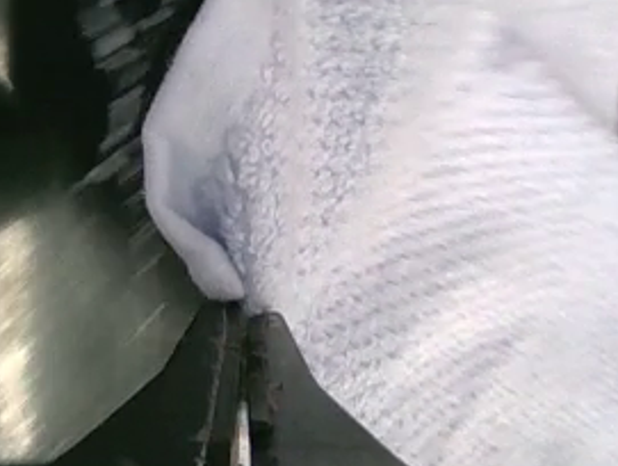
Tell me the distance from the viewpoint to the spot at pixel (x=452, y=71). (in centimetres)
I'd say 21.6 cm.

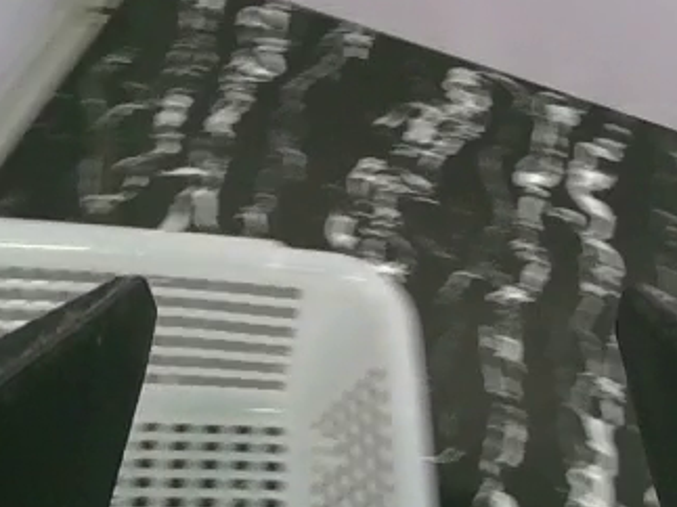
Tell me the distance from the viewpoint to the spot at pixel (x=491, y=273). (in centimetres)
I'd say 51.2 cm.

